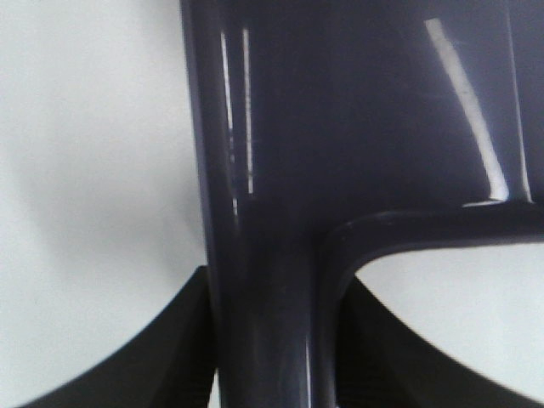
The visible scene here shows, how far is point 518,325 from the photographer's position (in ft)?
0.532

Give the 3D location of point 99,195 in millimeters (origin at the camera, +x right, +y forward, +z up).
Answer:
(-58, 144, -3)

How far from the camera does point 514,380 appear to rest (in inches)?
6.73

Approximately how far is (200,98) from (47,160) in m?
0.057

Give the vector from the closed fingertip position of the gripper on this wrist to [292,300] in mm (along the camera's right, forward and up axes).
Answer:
(7, 18, -6)

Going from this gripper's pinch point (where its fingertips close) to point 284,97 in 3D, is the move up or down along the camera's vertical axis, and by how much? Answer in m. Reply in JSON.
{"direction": "up", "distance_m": 0.058}

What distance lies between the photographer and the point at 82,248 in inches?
5.94

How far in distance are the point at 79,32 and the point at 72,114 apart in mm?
25

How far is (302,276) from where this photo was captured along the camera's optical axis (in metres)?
0.138

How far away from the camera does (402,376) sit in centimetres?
6.8

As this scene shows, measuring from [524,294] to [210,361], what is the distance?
0.400ft

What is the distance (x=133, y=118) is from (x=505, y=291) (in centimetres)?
14.6

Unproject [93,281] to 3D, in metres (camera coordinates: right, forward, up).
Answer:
(-0.065, 0.156, -0.035)

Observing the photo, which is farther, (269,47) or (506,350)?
(506,350)

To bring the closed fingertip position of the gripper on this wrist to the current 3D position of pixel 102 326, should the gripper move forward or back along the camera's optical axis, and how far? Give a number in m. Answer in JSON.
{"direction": "forward", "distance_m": 0.041}

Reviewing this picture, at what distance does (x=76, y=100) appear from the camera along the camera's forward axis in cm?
13.3

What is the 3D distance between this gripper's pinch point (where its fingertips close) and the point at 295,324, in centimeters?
2.5

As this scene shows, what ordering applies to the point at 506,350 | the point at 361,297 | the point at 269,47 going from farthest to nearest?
the point at 506,350, the point at 269,47, the point at 361,297

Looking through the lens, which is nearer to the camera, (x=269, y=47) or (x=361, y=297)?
(x=361, y=297)

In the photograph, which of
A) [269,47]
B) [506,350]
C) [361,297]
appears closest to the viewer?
[361,297]

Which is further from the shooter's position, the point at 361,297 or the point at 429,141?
the point at 429,141

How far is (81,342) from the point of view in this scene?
0.164m

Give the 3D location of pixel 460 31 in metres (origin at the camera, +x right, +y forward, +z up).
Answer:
(0.054, 0.122, 0.044)

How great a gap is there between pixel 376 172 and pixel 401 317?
0.063m

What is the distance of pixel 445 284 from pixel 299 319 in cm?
5.8

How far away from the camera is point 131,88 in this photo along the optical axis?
0.435ft

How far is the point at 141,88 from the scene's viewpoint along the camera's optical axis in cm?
13.3
